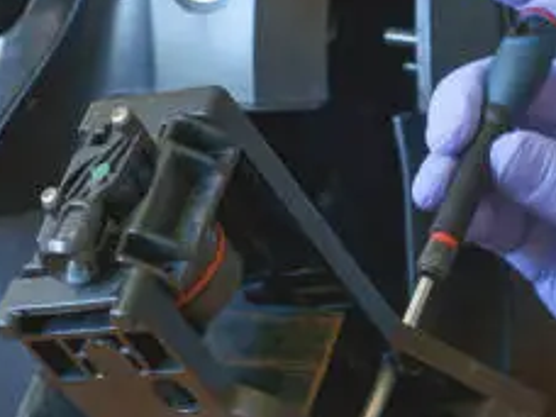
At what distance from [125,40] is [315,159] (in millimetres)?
127

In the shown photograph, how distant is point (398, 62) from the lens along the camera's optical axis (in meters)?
1.06

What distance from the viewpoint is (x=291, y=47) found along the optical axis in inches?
38.0

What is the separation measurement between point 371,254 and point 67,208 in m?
0.36

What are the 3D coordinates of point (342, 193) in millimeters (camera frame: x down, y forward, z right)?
(-8, 1057, 34)

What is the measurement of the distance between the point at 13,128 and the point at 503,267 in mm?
272

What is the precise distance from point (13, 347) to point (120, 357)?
1.12 ft

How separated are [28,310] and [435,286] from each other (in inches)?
9.1

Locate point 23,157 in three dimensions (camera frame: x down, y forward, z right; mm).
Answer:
(-25, 991, -125)

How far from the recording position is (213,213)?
2.43ft

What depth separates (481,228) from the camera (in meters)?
1.03

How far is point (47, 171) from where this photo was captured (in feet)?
3.29

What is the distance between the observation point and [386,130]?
3.45 feet

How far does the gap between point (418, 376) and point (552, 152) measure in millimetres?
153

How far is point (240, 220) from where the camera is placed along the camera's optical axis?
82 cm

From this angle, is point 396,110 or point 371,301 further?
point 396,110

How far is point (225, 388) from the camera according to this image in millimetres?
740

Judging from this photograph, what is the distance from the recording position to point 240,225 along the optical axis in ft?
2.71

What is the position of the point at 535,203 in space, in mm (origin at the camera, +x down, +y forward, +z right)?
(-2, 972, 122)
